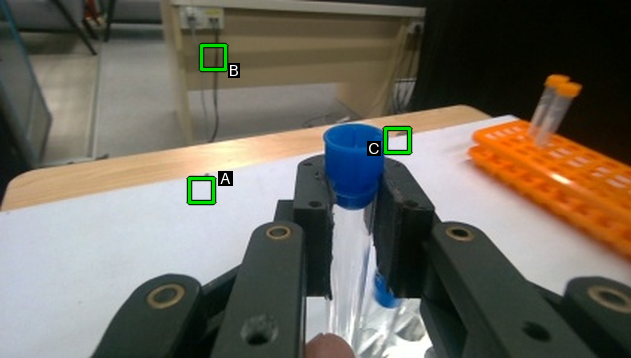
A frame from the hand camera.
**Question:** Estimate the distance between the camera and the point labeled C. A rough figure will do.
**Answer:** 20 inches

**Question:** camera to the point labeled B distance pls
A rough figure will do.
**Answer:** 55 inches

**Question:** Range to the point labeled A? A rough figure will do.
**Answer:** 14 inches

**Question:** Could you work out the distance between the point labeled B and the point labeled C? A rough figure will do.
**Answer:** 46 inches

